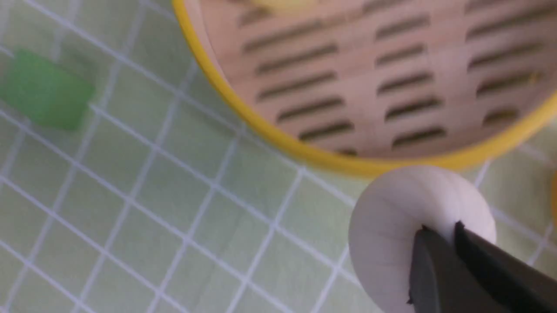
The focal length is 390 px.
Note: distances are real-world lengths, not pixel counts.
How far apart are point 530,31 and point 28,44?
0.360m

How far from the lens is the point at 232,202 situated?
0.922 ft

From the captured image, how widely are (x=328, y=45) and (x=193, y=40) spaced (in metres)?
0.075

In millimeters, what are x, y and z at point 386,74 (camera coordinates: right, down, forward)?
(55, -50, 220)

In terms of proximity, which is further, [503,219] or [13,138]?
[13,138]

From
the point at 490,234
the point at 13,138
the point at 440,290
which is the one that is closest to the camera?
the point at 440,290

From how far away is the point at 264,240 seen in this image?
0.274m

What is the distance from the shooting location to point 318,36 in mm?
228

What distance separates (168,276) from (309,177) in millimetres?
130

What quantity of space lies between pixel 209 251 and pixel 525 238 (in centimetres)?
20.3

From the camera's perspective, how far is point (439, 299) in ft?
0.255

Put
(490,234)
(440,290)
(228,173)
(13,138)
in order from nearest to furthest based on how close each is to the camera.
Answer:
(440,290) < (490,234) < (228,173) < (13,138)

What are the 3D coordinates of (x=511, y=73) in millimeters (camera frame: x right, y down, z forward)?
(115, -47, 204)

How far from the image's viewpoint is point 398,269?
0.117 meters

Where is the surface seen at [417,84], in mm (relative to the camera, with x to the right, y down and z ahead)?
(71, -44, 216)

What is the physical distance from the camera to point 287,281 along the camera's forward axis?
0.269m

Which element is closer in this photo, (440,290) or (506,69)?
(440,290)

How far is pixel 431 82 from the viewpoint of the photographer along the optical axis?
21.4 centimetres

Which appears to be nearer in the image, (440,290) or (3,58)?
(440,290)

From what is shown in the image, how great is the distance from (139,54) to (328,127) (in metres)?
0.165

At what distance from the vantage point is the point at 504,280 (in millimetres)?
84

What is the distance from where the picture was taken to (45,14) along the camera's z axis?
320mm

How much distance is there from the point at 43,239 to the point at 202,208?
5.73 inches
